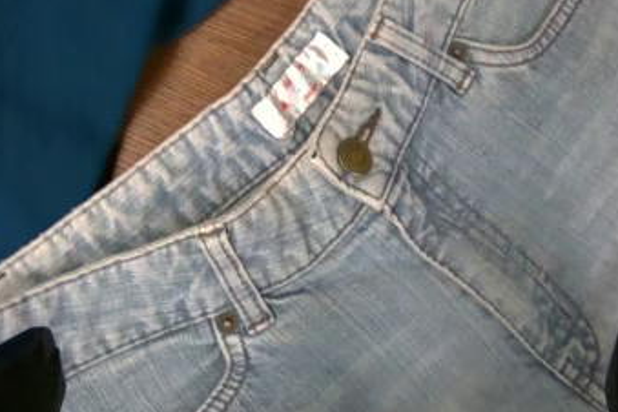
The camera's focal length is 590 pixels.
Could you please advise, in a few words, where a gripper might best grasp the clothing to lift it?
By the thick waistband
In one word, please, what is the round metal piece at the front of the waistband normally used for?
Fastening
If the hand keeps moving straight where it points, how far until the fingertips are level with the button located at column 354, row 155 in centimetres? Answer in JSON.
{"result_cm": 17.0}
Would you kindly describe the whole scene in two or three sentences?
A pair of faded blue denim jeans lies across the view, with its waistband, belt loops and pockets showing. Behind it are a brown wood-like surface and a dark blue area at the upper left. Dark shapes, probably the gripper's fingers, poke in at the left and right edges.
